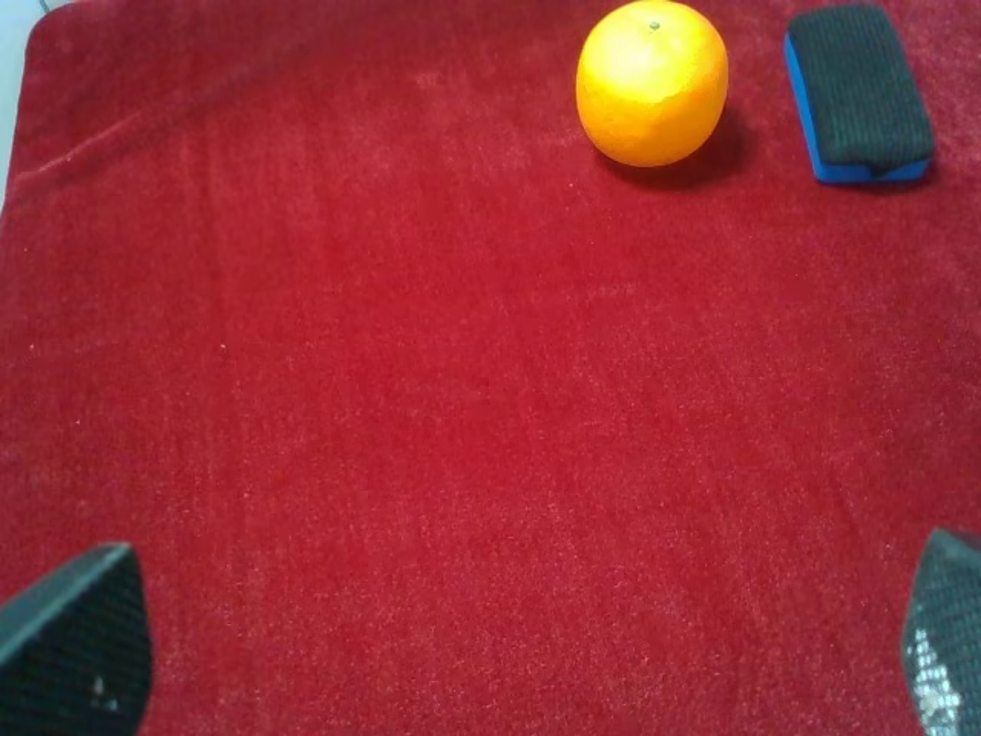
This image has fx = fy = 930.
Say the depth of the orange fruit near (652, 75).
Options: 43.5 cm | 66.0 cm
43.5 cm
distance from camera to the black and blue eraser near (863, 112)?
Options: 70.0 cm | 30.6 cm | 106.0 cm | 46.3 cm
46.3 cm
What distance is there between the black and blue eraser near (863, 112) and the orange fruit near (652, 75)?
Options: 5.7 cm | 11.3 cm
11.3 cm
